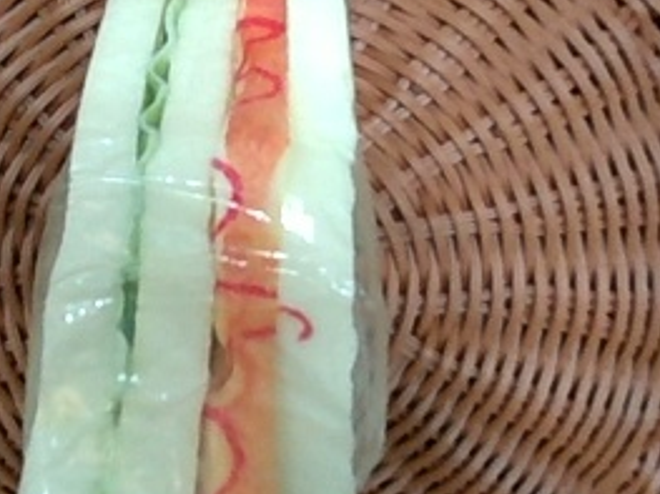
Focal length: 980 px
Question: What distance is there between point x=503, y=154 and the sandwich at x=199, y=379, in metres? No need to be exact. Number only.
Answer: 0.11

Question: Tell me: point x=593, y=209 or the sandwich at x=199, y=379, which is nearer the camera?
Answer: sandwich at x=199, y=379

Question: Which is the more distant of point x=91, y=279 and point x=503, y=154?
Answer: point x=503, y=154

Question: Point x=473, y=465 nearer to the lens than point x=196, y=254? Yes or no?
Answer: no

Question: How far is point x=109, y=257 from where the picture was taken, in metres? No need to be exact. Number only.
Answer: 0.16

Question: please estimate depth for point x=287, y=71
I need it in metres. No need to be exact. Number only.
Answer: 0.17

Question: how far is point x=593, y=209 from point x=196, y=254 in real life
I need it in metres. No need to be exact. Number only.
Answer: 0.11

